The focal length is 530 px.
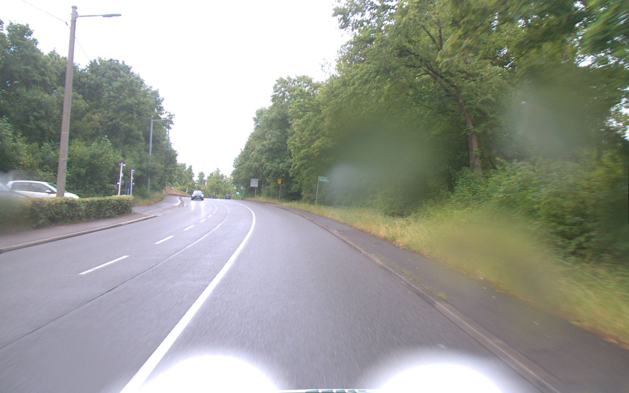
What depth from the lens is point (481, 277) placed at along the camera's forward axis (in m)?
9.42

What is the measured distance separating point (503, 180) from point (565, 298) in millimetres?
12457

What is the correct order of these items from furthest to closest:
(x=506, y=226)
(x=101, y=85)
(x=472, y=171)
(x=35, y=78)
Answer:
(x=101, y=85) > (x=35, y=78) > (x=472, y=171) > (x=506, y=226)

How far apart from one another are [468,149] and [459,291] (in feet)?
59.8

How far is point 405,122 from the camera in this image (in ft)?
82.5

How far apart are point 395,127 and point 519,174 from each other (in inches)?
335

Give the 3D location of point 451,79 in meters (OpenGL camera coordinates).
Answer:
(5.29, 4.36, -21.20)

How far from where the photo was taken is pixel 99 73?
55.9 meters

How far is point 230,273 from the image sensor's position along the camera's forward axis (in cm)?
1037

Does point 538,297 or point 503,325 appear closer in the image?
point 503,325

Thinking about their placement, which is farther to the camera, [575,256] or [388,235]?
[388,235]

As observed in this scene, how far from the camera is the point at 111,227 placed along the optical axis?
861 inches

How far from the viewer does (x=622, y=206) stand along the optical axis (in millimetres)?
10194

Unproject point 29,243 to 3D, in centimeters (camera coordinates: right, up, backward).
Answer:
(-804, -133, -1467)

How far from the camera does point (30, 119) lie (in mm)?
45218

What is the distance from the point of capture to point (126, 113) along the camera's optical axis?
170 ft

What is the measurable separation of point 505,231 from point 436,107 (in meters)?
7.71

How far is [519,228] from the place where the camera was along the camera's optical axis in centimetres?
1523

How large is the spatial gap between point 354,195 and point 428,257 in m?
32.8

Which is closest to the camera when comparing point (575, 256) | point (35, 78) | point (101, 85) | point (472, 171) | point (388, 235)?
point (575, 256)

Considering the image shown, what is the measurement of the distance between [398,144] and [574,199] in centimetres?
1341

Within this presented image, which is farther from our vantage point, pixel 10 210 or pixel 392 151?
pixel 392 151

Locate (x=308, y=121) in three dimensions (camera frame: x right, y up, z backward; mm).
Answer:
(-1071, 6499, -50358)
